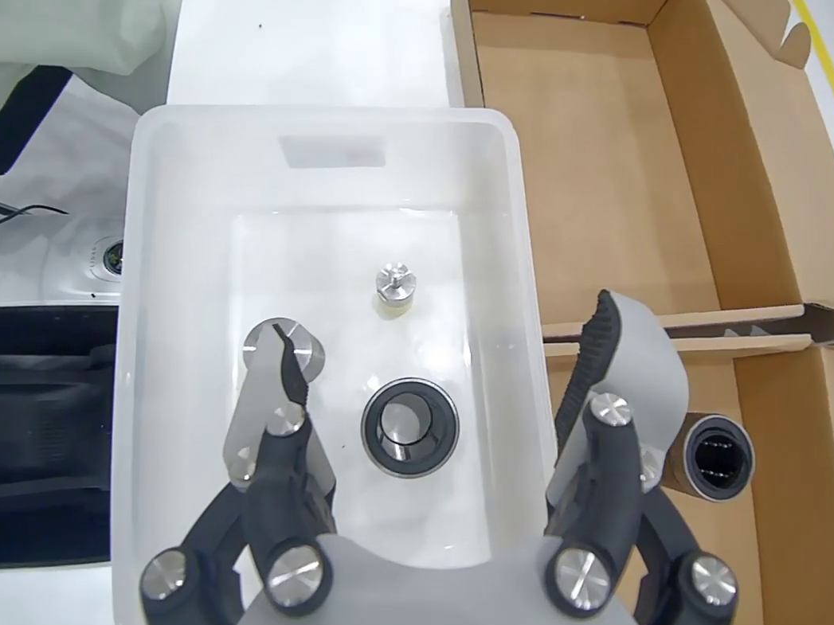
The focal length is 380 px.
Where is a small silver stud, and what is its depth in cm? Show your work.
Location: (395, 287)
Edge pixels: (376, 287), (415, 287)
Size in the image = 415 − 376 = 39 px
Physical size ≈ 2.4 cm
Distance from the camera = focal length × physical size / size in the image = 380 × 2.4 / 39 = 23.4 cm
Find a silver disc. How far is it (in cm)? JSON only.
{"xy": [315, 358], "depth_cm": 23.7}
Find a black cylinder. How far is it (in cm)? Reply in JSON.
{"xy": [719, 459], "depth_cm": 23.8}
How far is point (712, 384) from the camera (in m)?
0.312
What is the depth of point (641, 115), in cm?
35.4
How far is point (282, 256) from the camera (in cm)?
27.6
